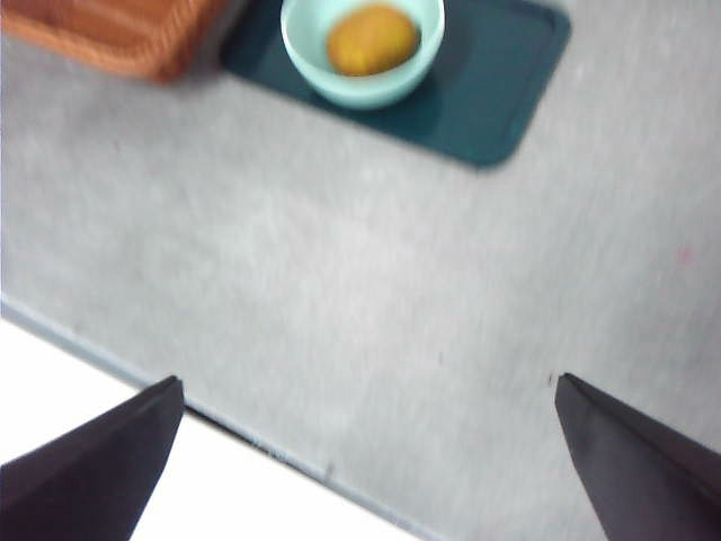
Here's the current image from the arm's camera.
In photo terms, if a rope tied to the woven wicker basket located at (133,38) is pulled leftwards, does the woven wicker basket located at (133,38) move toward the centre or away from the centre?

away from the centre

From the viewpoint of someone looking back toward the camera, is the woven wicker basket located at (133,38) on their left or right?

right

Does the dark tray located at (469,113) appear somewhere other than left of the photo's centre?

yes

